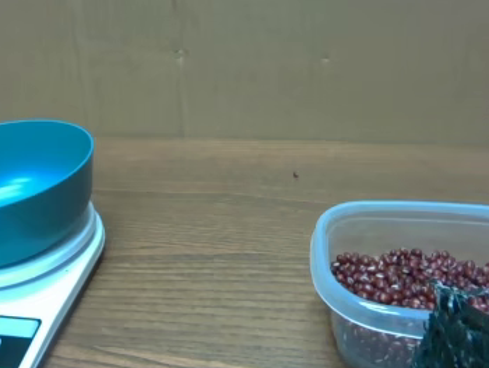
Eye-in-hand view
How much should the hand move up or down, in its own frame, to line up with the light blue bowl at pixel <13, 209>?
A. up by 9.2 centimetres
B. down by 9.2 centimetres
B.
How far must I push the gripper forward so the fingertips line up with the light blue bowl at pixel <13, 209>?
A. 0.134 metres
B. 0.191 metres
B.
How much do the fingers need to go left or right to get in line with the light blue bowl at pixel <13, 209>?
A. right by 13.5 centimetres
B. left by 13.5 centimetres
B.
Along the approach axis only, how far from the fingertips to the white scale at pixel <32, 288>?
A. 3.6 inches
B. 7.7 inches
B.
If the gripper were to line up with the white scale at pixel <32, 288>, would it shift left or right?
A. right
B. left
B.
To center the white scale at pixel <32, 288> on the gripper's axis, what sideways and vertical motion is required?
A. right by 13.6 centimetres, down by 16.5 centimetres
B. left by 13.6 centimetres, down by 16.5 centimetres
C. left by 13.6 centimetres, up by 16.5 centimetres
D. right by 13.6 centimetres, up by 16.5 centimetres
B.
